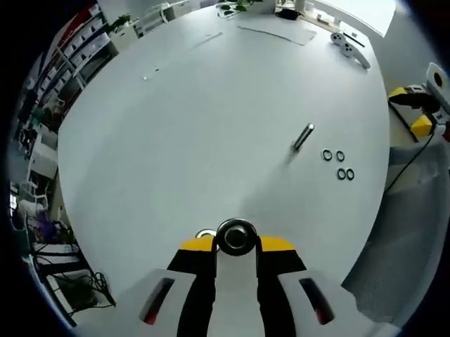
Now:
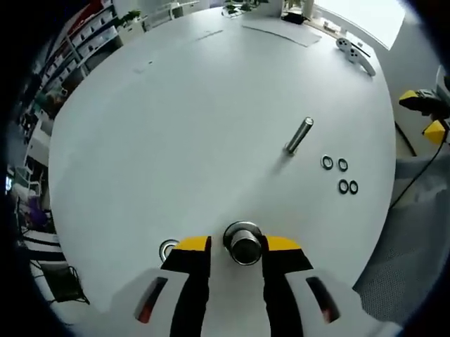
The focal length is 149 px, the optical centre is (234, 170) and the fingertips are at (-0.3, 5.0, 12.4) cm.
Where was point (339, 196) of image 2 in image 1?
[337, 182]
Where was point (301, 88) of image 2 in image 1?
[301, 89]
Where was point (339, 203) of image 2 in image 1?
[338, 189]
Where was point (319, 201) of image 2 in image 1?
[321, 187]
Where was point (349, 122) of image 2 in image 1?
[346, 117]
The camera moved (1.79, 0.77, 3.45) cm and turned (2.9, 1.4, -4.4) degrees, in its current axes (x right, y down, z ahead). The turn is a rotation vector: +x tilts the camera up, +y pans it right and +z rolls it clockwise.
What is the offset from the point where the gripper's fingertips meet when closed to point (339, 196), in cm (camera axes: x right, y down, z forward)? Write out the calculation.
Same point in image 1: (337, 182)
Lens distortion: too large to triangulate
Depth by eye ≈ 15.1 cm
Right of the camera ≈ 13.2 cm
Down from the camera ≈ 3.2 cm
From the fingertips = (right, down, depth) - fingertips = (13.2, 3.2, 15.1) - (-0.3, 5.0, 12.4) = (13.5, -1.8, 2.7) cm
Would closing now pinch that exact spot? no
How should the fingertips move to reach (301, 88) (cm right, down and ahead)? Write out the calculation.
Same point in image 1: (301, 89)
Lens distortion: large, but it has little effect on this depth
Without the rotation = (301, 89) rotated by (-2.9, -1.4, 4.4) degrees = (301, 104)
Disparity in y = 104 - 88 = 16 px
Pixels from centre = 104 - 170 = -66 px
Depth = (focal length × move down - pixels from centre × move ahead) / disparity = (149 × 0.77 - (-66) × 3.45) / 16 = (114.73 - (-227.7)) / 16 = 342.43 / 16 = 21.4 cm
Right of the camera ≈ 11.8 cm
Down from the camera ≈ -14.4 cm
From the fingertips = (right, down, depth) - fingertips = (11.8, -14.4, 21.4) - (-0.3, 5.0, 12.4) = (12.1, -19.4, 9.0) cm
Would closing now pinch that exact spot? no
